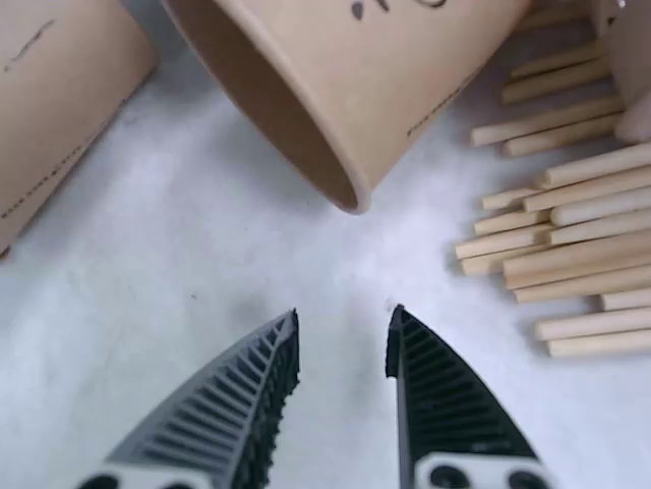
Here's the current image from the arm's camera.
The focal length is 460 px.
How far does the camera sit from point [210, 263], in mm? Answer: 141 mm
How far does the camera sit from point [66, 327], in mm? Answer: 149 mm
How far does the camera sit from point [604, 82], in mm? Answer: 122 mm
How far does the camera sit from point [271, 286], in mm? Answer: 137 mm
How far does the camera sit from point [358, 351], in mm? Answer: 130 mm
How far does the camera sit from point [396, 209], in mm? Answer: 132 mm
